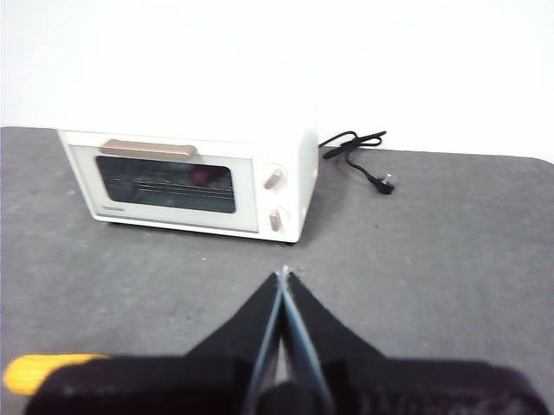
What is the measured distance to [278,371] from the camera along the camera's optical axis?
46.7 cm

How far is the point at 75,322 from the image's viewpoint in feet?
1.743

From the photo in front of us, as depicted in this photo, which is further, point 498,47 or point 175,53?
point 175,53

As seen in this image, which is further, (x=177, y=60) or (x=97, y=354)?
(x=177, y=60)

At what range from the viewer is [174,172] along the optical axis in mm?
604

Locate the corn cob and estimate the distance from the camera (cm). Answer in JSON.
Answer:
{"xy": [37, 372], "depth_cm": 43.2}

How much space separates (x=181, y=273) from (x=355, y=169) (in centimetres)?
42.6

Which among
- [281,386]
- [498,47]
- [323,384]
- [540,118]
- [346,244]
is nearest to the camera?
[323,384]

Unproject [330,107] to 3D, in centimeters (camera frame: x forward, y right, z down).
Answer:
(84.9, 10.1, -21.5)

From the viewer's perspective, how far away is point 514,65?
73.7 centimetres

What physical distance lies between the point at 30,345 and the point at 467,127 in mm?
855

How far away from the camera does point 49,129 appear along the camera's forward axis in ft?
3.344

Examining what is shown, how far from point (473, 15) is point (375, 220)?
1.342 ft

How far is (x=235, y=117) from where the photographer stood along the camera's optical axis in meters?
0.568

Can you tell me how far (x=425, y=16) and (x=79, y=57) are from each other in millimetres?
740

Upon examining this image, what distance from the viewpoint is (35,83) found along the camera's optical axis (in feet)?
3.112

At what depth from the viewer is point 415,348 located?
19.19 inches

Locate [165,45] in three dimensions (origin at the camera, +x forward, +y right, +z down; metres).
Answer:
(0.833, -0.251, -0.343)
